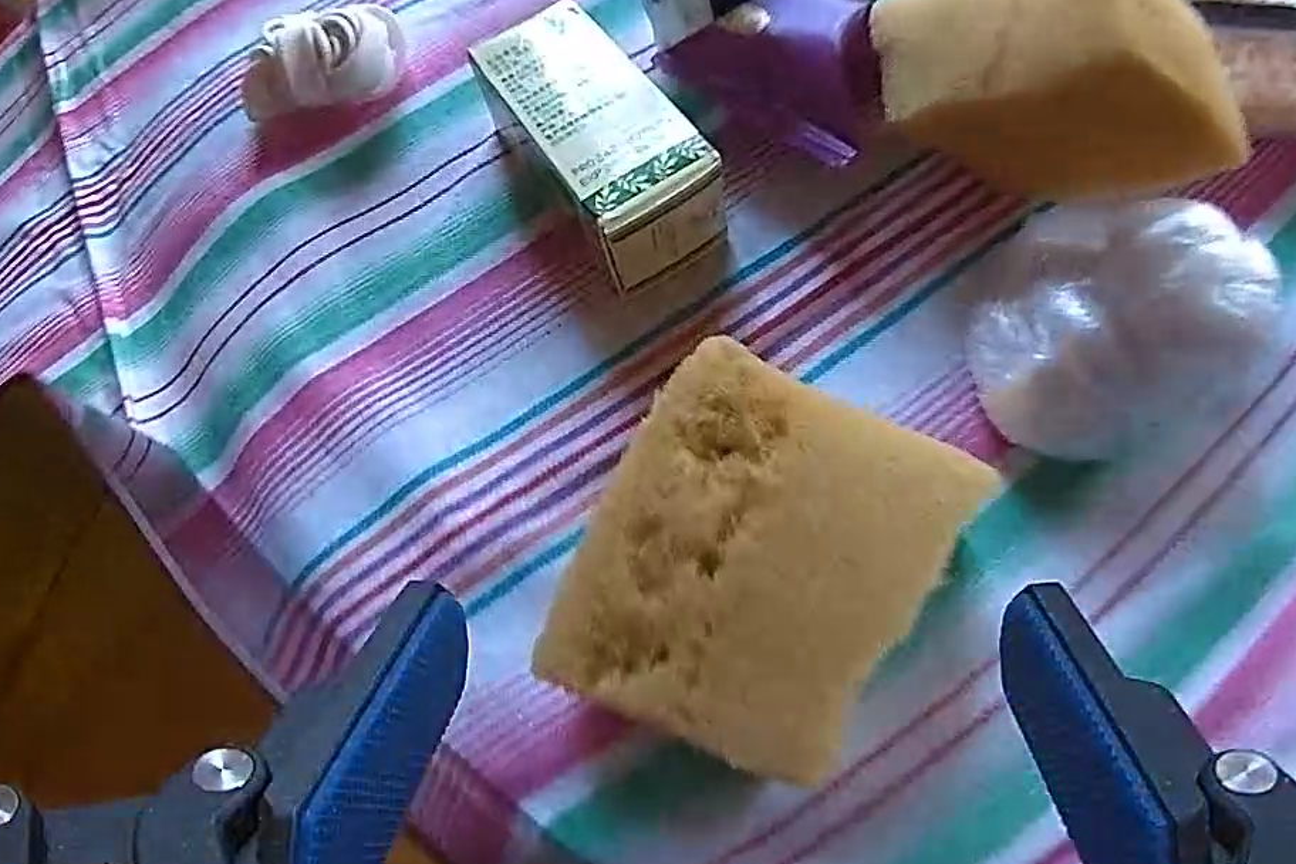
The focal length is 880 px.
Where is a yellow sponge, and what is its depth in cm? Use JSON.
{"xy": [769, 539], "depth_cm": 15.0}
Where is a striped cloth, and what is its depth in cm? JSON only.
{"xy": [398, 371], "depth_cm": 20.5}
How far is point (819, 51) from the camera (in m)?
0.20
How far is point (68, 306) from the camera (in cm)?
22.8
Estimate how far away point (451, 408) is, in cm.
20.0
